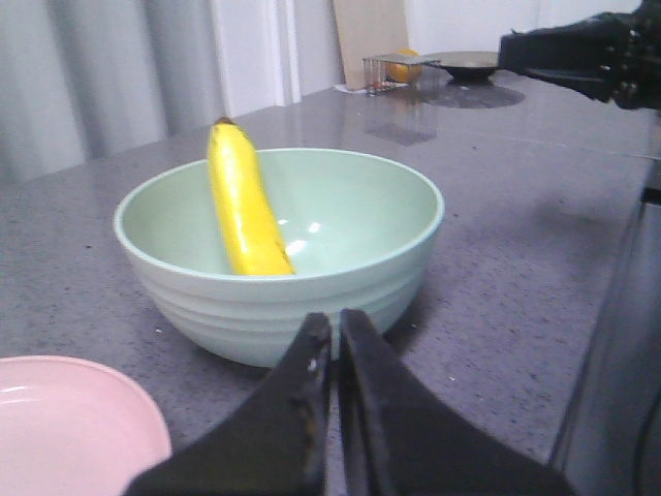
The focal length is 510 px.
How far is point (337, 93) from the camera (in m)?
1.049
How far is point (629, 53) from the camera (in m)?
0.316
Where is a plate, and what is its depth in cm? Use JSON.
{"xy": [81, 429], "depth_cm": 25.9}
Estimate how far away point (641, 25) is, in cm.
31.3
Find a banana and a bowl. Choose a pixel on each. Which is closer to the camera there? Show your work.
Banana: pixel (253, 240), depth ≈ 34.2 cm
Bowl: pixel (358, 216), depth ≈ 39.7 cm
Compare the depths: 34.2 < 39.7
Closer to the camera: banana
